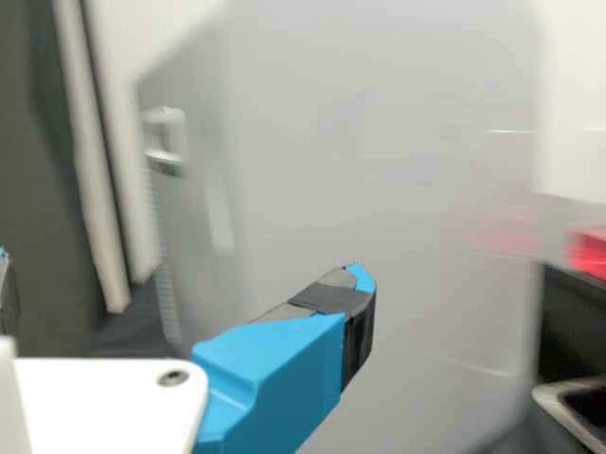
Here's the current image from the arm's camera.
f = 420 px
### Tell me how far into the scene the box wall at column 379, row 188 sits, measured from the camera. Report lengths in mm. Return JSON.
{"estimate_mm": 245}

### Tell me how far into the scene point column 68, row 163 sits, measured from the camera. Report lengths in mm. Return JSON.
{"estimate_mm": 1343}

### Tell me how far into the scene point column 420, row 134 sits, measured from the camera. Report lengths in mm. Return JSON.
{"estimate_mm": 252}

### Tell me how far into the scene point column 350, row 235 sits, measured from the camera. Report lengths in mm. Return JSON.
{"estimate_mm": 244}

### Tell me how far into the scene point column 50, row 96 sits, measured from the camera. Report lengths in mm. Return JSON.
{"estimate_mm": 1339}

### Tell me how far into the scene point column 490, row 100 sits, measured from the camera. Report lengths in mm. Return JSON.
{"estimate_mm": 276}

